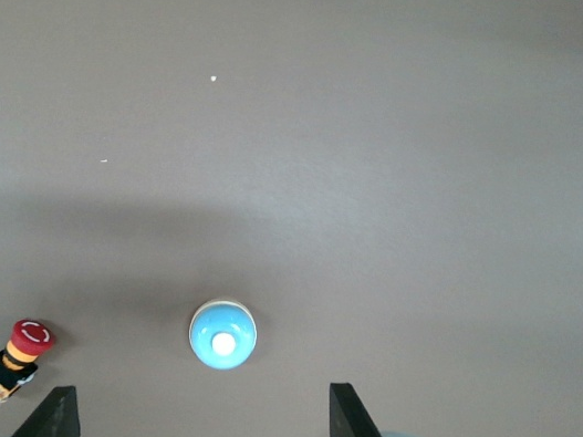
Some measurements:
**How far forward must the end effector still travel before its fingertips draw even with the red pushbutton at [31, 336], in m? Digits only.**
0.217

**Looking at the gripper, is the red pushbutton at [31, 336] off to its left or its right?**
left

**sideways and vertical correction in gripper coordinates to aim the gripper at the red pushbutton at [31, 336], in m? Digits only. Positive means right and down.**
-0.168, 0.056

